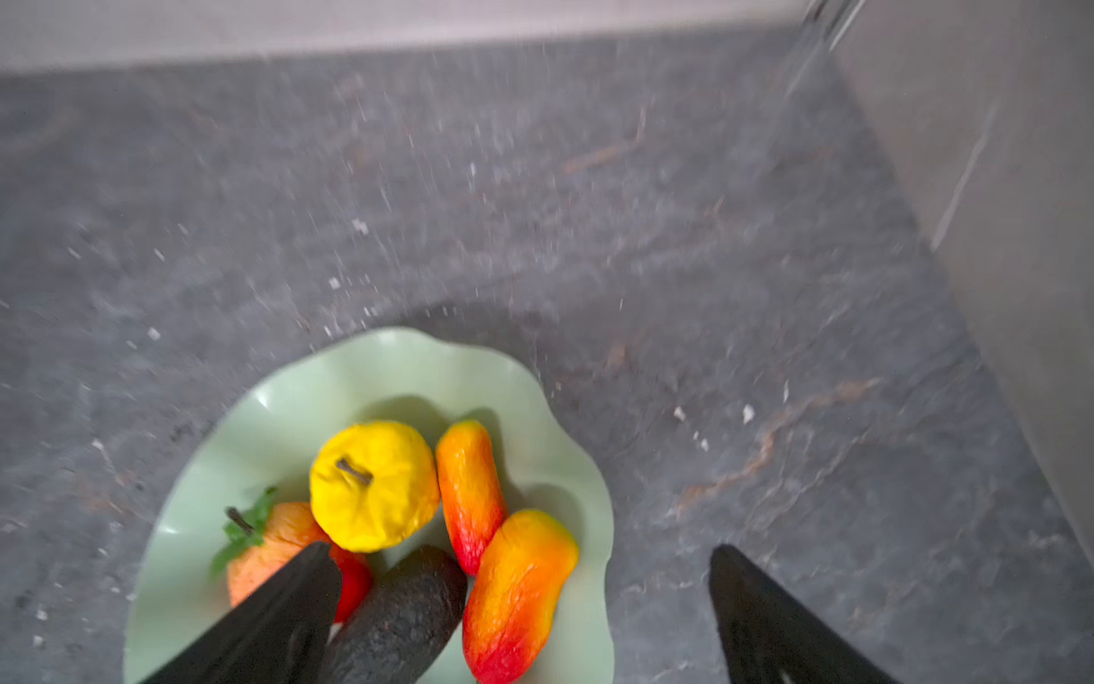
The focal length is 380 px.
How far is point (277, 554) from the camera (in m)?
0.189
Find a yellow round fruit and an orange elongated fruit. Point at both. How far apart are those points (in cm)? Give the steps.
Yellow round fruit: pixel (374, 471), depth ≈ 19.9 cm
Orange elongated fruit: pixel (530, 559), depth ≈ 18.0 cm
Difference in the image plane ≈ 8.8 cm
Depth difference = 19.9 - 18.0 = 1.9 cm
Distance = √(difference in the image plane² + depth difference²) = √(8.8² + 1.9²) = 9.0 cm
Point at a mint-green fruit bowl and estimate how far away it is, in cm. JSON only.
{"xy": [393, 374], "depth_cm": 23.0}
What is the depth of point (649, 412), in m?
0.274
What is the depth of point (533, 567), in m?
0.178
